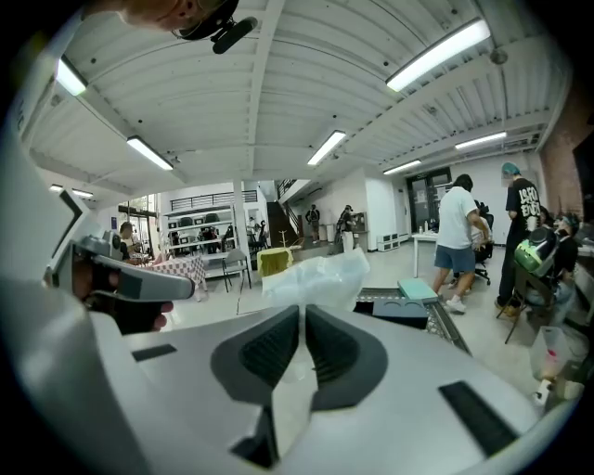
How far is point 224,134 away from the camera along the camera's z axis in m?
2.007

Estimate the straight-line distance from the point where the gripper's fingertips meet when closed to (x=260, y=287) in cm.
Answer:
289.2

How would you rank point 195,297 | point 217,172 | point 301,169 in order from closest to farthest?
point 195,297 → point 217,172 → point 301,169

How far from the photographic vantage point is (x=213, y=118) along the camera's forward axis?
156.6 cm

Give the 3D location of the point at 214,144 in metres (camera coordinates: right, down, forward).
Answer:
(-1.693, -1.833, 2.220)

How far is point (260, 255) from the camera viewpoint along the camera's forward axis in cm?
241.0

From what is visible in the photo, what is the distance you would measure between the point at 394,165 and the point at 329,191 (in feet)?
9.131

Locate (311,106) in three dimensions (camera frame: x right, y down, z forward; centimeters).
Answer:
(16.0, -199.4, 167.7)

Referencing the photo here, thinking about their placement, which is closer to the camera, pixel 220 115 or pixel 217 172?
pixel 220 115

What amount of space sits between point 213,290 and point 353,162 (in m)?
5.103

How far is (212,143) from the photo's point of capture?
2.168 m

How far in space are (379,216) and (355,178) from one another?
5.043ft

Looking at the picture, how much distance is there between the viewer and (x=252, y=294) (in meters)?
2.401

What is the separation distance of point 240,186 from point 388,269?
4370 mm

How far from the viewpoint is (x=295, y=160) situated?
142.45 inches

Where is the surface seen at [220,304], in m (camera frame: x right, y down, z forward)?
(-1.371, 1.155, 2.074)

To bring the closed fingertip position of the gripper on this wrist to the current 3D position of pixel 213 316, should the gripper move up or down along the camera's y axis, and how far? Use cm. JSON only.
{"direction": "down", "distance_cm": 112.8}

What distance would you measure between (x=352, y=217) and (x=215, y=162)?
169.45 inches

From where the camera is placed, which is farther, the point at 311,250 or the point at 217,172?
the point at 311,250

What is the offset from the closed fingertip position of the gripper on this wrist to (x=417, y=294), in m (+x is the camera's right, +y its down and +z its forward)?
(0.666, 0.273, 0.523)

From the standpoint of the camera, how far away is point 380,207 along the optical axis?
4313 mm

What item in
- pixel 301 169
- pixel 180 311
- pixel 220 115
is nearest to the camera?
pixel 220 115

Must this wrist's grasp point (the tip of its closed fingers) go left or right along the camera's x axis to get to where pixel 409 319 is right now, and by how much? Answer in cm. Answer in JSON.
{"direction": "right", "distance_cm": 46.6}

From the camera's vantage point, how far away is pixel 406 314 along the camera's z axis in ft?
1.578

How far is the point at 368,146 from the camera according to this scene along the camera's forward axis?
9.608 ft

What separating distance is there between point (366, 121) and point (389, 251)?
3589 mm

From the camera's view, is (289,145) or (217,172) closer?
(289,145)
